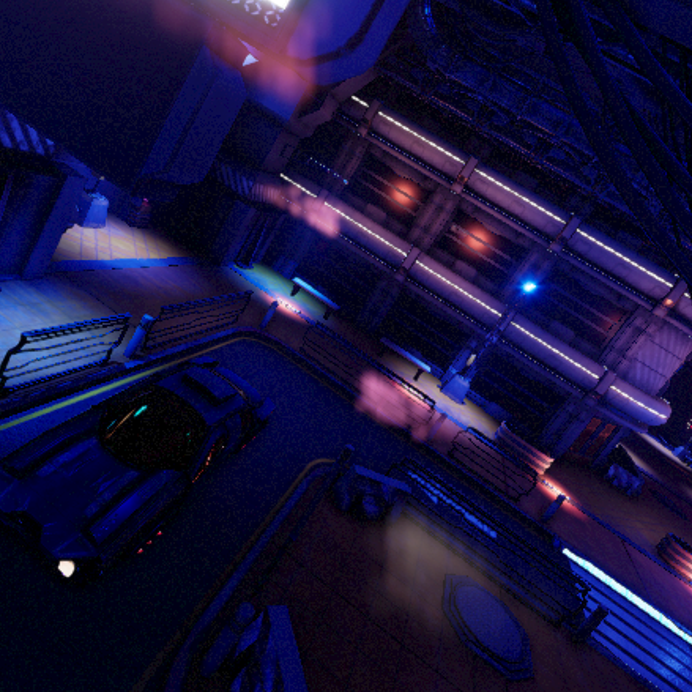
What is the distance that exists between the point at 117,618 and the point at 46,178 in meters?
8.83

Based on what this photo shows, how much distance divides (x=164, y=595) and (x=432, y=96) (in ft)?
61.1

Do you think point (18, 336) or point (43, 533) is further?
point (18, 336)

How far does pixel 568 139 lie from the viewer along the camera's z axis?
45.5ft

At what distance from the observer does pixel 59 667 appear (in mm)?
6103

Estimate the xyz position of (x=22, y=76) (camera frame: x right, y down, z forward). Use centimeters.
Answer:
(-138, -115, 205)

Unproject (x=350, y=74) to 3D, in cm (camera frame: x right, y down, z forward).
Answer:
(2, -110, 194)

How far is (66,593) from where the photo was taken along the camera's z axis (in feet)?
22.3

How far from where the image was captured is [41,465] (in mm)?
6799

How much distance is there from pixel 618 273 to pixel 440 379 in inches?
352

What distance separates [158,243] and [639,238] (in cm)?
1988

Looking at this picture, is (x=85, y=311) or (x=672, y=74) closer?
(x=672, y=74)

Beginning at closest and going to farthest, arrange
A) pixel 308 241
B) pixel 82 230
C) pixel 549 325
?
pixel 82 230 < pixel 549 325 < pixel 308 241

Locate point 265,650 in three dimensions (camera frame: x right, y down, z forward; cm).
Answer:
(-99, 371, 668)

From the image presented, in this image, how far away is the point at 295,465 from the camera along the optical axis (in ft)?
39.4

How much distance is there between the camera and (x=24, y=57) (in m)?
2.03

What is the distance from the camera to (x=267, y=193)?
21.8 meters

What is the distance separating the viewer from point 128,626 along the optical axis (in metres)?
6.90

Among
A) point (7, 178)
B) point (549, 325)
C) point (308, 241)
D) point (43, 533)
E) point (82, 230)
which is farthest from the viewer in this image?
point (308, 241)

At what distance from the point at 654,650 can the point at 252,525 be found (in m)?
11.7

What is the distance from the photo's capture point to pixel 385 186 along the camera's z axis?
2343 cm

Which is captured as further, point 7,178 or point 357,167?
point 357,167

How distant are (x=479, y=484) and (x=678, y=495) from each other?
21.8 m
